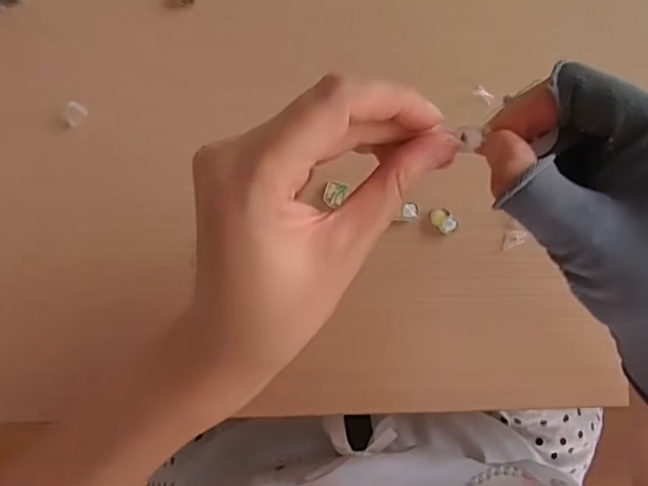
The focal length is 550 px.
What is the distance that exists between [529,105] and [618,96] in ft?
0.102

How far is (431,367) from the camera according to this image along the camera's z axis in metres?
0.300

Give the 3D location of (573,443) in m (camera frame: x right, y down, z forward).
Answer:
(0.233, 0.188, 0.477)

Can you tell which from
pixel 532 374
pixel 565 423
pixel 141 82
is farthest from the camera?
pixel 565 423

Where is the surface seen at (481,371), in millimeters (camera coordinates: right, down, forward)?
(87, 71, 291)

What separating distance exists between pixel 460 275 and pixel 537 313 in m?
0.047

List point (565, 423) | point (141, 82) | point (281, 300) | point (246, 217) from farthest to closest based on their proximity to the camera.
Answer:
point (565, 423)
point (141, 82)
point (281, 300)
point (246, 217)

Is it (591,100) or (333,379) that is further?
(333,379)

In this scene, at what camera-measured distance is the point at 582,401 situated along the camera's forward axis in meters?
0.261

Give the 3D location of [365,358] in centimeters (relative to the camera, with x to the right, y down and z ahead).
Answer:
(2.4, 6.4, 30.2)

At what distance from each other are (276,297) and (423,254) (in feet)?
0.413

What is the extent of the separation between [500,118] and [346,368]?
6.48 inches

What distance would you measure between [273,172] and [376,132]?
0.144 ft

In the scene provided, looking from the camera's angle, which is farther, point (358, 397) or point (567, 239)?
point (358, 397)

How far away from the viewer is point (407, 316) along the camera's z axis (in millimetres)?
302

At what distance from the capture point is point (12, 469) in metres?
0.275

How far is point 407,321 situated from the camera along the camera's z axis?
0.302m

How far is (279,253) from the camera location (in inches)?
7.43

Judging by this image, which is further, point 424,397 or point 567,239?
point 424,397

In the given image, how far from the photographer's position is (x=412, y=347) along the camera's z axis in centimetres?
30.2

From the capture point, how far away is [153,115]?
0.331 metres

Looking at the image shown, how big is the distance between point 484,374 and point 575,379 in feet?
0.161

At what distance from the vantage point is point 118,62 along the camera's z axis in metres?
0.323
